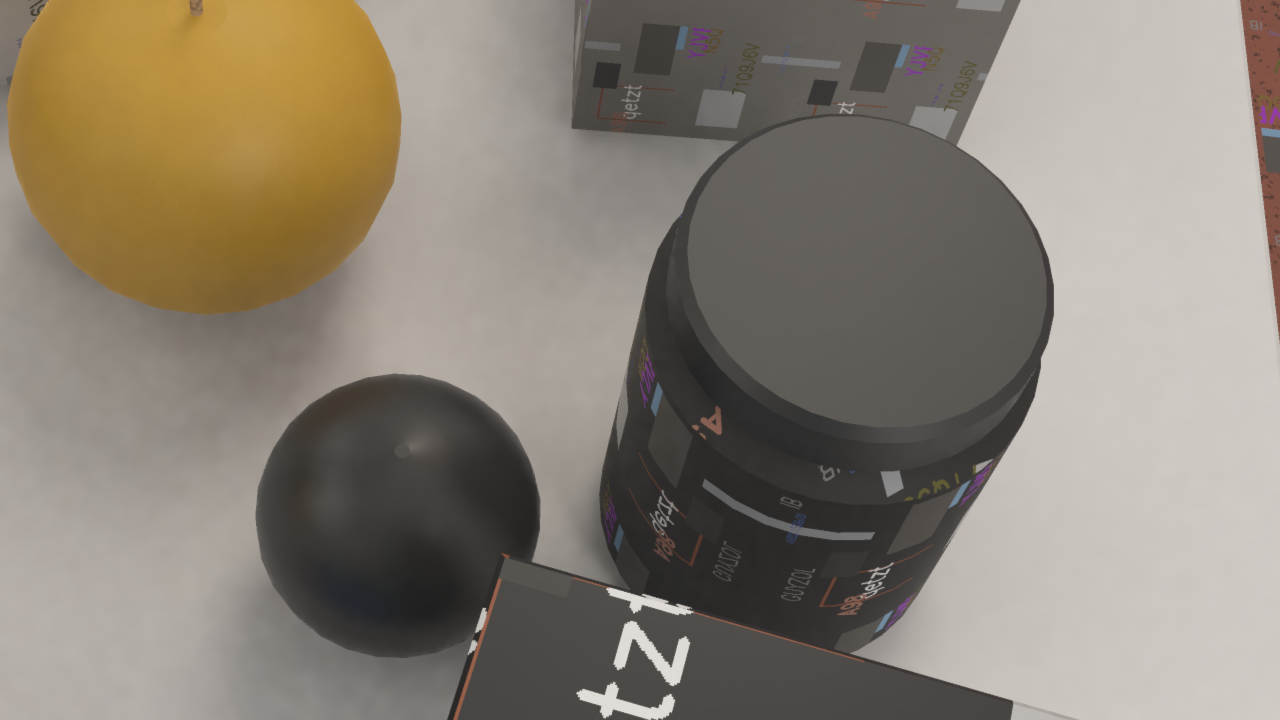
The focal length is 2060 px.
Query: Roughly how far is the jar at (823, 377) from the point at (75, 392) in the actual scene? Report lengths in inches. Tell me briefly.
Result: Approximately 7.2 inches.
Query: If you measured straight from the ball at (394, 513) to the point at (1049, 75) with a ruler, what would you get? Report lengths in inches. Tell me briefly.
Result: About 9.1 inches apart.
Query: In this image, which is closer: the point at (75, 392) or the point at (1001, 209)? Tell me briefly.
Result: I'd say the point at (1001, 209).
Query: Could you estimate how far the jar at (823, 377) is from the camera? Report lengths in inches. Tell me briefly.
Result: About 13.8 inches.
Query: please estimate depth for the point at (1049, 75)
Report lengths in inches. Tell me briefly.
Result: 20.7 inches.
